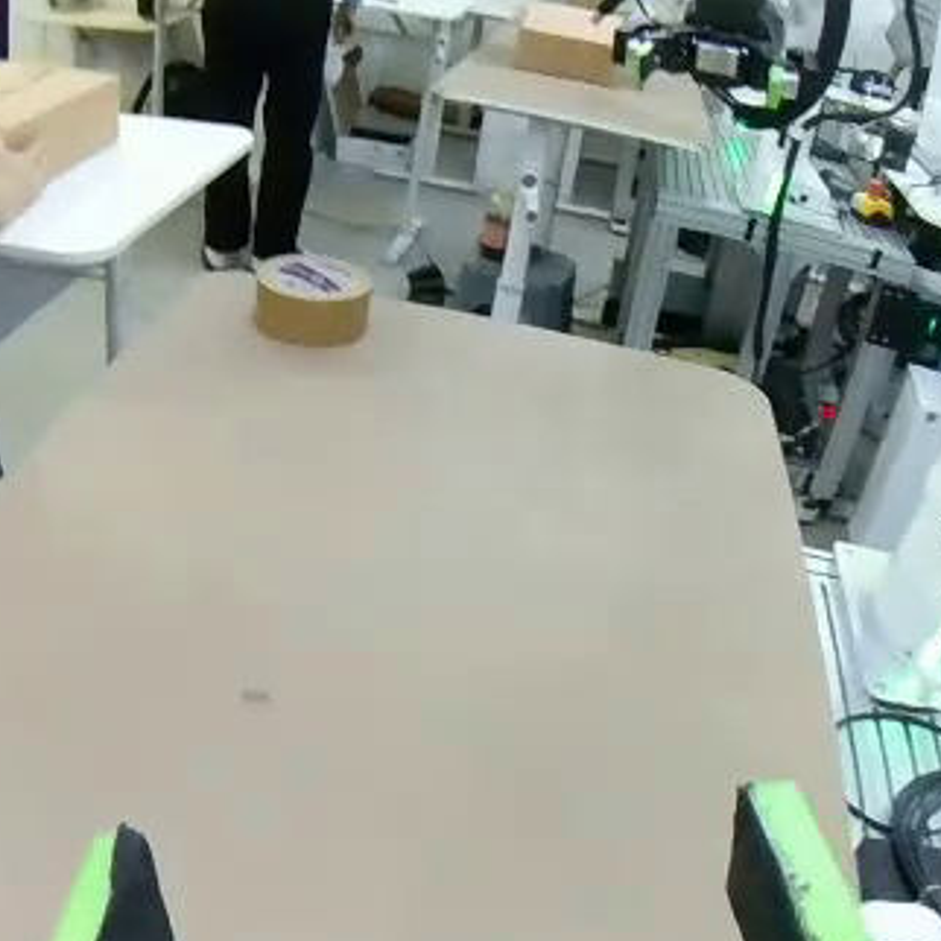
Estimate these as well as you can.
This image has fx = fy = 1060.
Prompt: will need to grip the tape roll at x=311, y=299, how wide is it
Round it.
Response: The real-world width of the tape roll at x=311, y=299 is close to 11 cm.

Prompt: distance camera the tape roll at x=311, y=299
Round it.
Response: Relative to the camera, the tape roll at x=311, y=299 sits at a depth of 99 cm.

